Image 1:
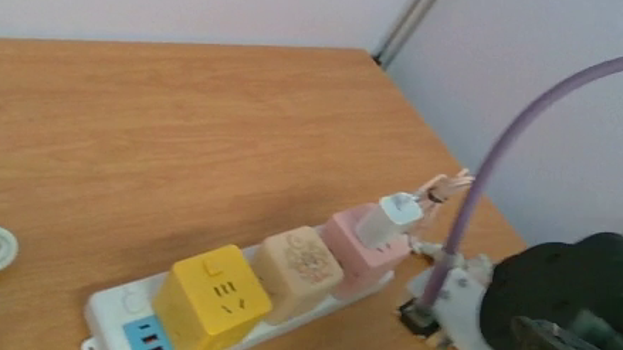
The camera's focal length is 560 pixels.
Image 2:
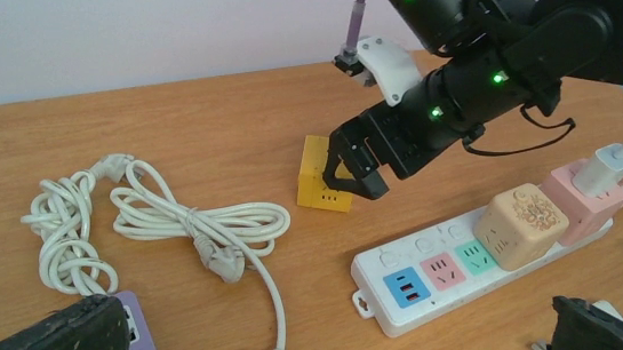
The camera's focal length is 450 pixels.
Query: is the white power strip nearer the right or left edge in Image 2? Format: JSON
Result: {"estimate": "right"}
